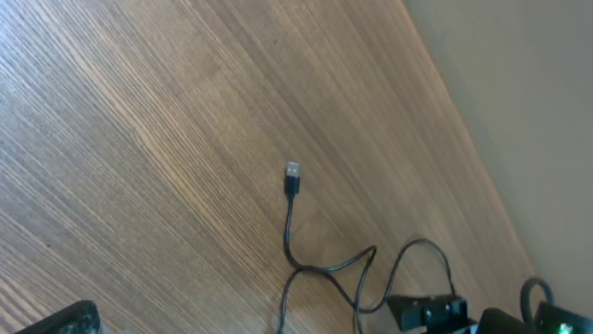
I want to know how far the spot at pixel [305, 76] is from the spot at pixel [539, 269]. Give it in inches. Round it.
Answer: roughly 22 in
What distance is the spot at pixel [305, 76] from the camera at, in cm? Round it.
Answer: roughly 41 cm
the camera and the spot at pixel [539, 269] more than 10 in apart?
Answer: yes
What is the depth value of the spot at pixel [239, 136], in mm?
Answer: roughly 354 mm
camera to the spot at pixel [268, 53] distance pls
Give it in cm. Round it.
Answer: roughly 38 cm
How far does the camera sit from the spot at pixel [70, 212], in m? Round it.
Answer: roughly 0.27 m
